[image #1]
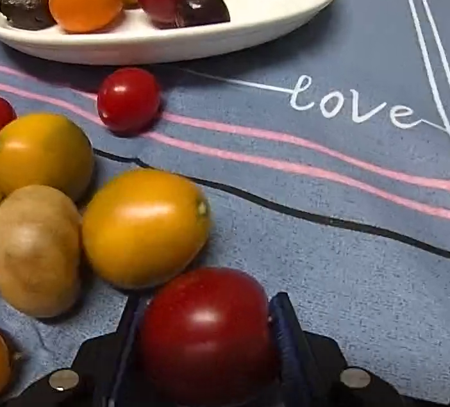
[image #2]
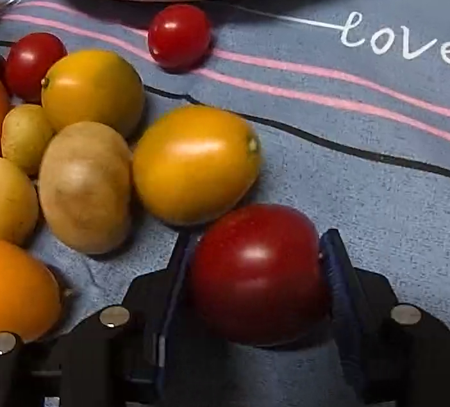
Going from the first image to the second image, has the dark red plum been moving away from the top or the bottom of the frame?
the bottom
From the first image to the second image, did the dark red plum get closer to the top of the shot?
yes
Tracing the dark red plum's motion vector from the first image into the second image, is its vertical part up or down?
up
